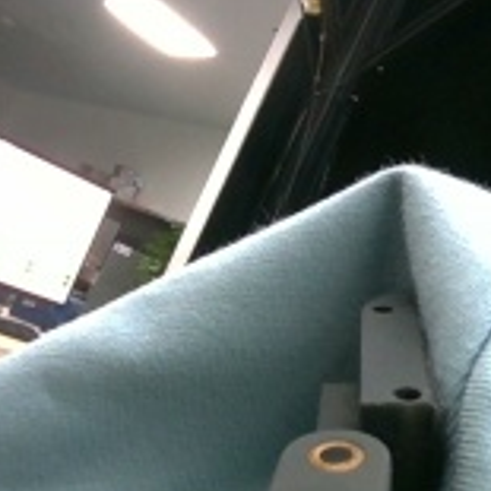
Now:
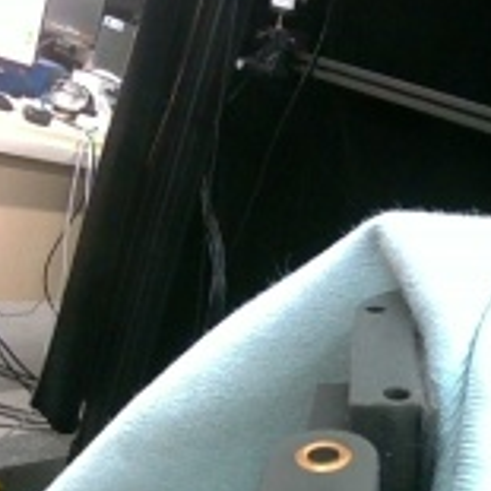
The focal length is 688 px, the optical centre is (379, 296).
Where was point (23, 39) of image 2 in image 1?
[61, 281]
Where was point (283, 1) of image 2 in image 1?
hidden
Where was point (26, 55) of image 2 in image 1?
[60, 294]
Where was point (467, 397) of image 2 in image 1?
moved
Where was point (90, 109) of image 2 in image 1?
hidden
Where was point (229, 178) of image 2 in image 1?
hidden
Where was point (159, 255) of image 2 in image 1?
out of view
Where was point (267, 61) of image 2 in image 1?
hidden
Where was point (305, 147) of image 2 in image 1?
hidden
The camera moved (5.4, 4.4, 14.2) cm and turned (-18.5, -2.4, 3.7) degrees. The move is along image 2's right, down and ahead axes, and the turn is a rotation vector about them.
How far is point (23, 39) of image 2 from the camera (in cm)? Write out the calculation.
In image 1: (61, 281)
Lens distortion: small
Without the rotation = (61, 281) rotated by (18.5, 2.4, -3.7) degrees = (71, 73)
Disparity in x = 71 − 23 = 48 px
Pixels from centre = 71 − 379 = -308 px
Depth = (focal length × move right − pixels from centre × move ahead) ÷ disparity = (688 × 5.4 − (-308) × 14.2) ÷ 48 = (3715.2 − (-4373.6)) ÷ 48 = 8088.8 ÷ 48 = 168.5 cm
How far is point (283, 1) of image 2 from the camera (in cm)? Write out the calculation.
In image 1: hidden, so can't triangulate
Depth ≈ 121.7 cm
